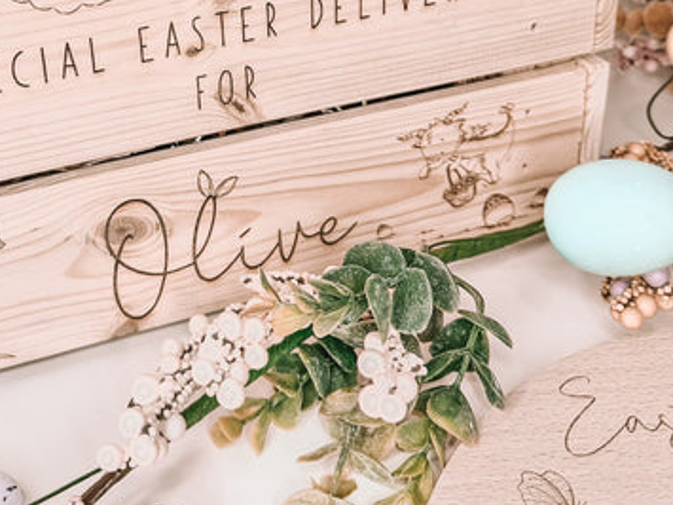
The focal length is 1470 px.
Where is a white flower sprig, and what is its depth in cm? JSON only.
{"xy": [188, 382], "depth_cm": 52.5}
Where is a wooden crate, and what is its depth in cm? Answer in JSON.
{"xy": [158, 232], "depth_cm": 60.2}
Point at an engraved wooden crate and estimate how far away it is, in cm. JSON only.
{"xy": [143, 120], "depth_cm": 58.9}
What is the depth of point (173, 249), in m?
0.608
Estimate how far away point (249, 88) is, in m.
0.601
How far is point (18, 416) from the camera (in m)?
0.583
